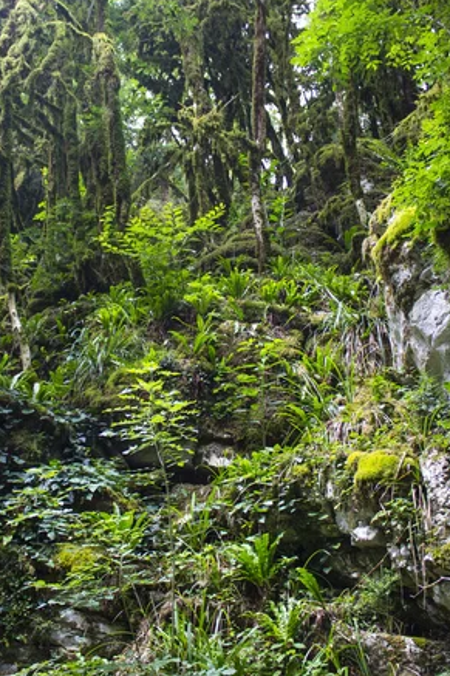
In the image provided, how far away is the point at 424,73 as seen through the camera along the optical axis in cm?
518

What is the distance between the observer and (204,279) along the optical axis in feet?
27.4

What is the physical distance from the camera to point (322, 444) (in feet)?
17.8

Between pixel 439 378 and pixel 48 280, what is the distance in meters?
6.37

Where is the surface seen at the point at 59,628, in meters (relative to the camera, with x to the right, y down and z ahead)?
(-1.18, 2.07, 4.80)

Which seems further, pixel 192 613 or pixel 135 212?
pixel 135 212

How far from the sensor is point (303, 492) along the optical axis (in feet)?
17.5

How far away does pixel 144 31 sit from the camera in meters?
12.1

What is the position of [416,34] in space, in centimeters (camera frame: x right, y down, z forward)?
(152, -241, 513)

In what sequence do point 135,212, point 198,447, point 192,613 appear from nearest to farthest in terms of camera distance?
point 192,613
point 198,447
point 135,212

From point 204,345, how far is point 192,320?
0.82 metres

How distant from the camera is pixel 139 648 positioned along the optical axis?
15.0 ft

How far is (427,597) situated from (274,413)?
2550 mm

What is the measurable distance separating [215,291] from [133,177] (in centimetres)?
537

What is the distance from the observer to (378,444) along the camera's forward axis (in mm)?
5097

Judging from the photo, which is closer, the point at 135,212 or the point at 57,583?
the point at 57,583

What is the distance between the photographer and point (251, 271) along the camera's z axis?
8612 mm

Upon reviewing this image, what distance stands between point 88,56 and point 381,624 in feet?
30.1

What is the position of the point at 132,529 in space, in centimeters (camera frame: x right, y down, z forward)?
(-75, 154, 536)

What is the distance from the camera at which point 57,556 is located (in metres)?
5.18

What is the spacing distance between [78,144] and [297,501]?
7505mm

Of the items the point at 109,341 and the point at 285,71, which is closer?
the point at 109,341

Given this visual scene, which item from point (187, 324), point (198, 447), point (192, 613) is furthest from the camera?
point (187, 324)
